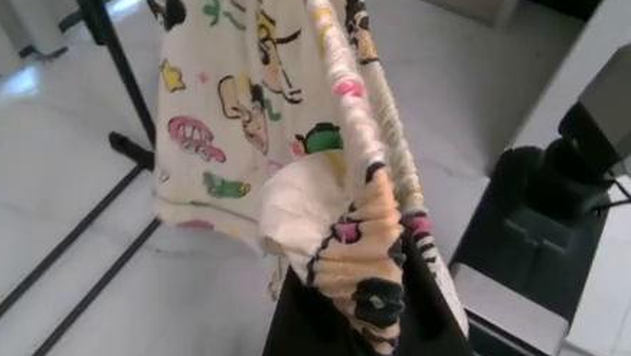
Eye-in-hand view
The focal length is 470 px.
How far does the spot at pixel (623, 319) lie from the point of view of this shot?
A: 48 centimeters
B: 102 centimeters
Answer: B: 102 centimeters
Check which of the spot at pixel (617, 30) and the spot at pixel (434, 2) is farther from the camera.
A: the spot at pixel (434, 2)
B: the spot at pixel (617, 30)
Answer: A: the spot at pixel (434, 2)
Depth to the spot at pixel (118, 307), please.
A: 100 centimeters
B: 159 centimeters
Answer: A: 100 centimeters
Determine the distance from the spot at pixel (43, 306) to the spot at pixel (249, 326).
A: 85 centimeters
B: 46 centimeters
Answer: B: 46 centimeters
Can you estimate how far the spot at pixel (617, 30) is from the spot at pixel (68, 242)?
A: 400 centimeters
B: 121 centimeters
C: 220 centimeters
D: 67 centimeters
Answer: B: 121 centimeters
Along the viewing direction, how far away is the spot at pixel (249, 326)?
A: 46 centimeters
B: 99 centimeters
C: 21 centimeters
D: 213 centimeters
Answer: B: 99 centimeters
